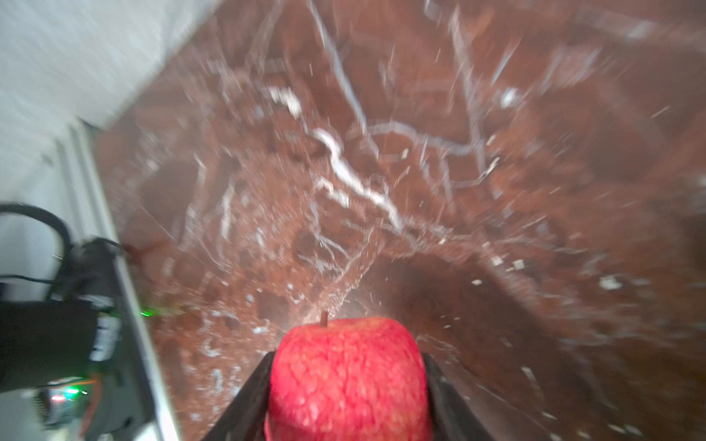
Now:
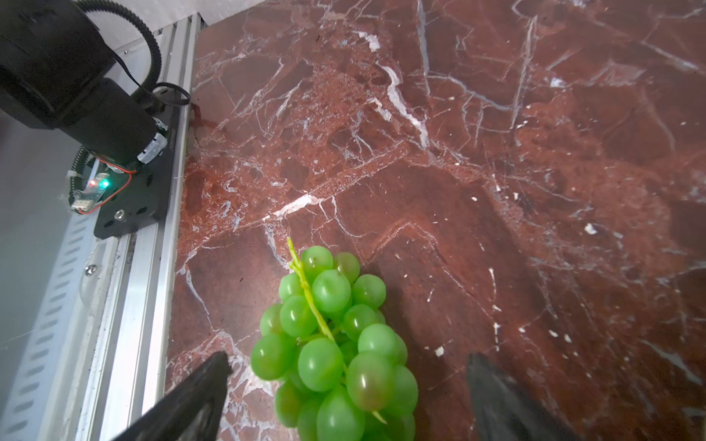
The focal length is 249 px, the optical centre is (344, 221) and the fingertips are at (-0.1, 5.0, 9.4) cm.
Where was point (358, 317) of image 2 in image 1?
out of view
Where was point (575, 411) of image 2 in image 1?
out of view
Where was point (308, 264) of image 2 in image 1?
out of view
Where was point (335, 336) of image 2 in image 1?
out of view
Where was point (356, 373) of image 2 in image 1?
out of view
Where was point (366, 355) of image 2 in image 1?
out of view
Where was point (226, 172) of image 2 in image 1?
[198, 332]
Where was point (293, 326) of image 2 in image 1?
out of view
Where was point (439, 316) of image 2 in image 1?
out of view
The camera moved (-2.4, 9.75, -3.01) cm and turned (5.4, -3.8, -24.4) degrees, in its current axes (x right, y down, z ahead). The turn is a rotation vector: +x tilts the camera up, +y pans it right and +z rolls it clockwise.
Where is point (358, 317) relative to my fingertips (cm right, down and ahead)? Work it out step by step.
In image 1: out of view, so can't triangulate
Depth by eye: about 12.2 cm
Right of the camera: about 0.7 cm
Down from the camera: about 4.4 cm
From the fingertips = (right, down, depth) - fingertips = (0.7, 4.4, 12.2) - (-0.1, 5.0, 9.4) = (0.8, -0.6, 2.8) cm
Would closing now pinch that exact spot? no
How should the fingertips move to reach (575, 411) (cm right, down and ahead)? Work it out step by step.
In image 1: out of view, so can't triangulate
Depth by eye: about 11.7 cm
Right of the camera: about 10.9 cm
Down from the camera: about 8.4 cm
From the fingertips = (right, down, depth) - fingertips = (10.9, 8.4, 11.7) - (-0.1, 5.0, 9.4) = (11.0, 3.4, 2.3) cm
Would closing now pinch that exact spot? no
